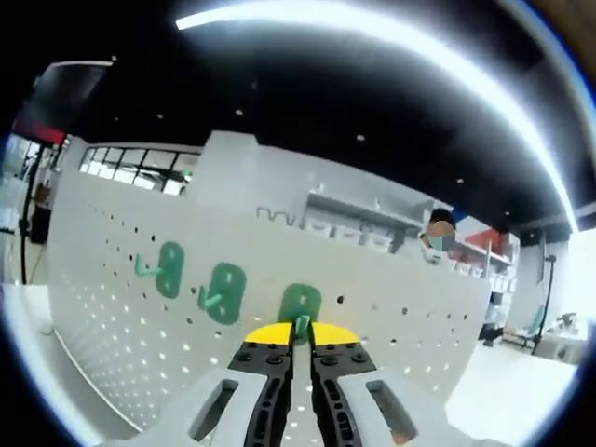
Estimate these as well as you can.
Estimate the real-world distance between pixel (x=330, y=155) and pixel (x=178, y=292). I need it in centimetres. Return JSON.
=> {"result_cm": 278}
Say the depth of pixel (x=439, y=193). I need it in centimetres. Return JSON.
=> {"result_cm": 258}
What's the z-distance of pixel (x=321, y=132) from the camera in centimetres? Return JSON.
=> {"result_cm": 224}
Which one's further back, pixel (x=178, y=292) or pixel (x=229, y=169)? Return JSON.
=> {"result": "pixel (x=229, y=169)"}
Is the separation between pixel (x=330, y=155) and the camera under 600 cm? Return JSON.
=> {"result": true}
What's the distance between pixel (x=321, y=132) and pixel (x=252, y=300) in centimetres? Return JSON.
=> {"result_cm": 249}
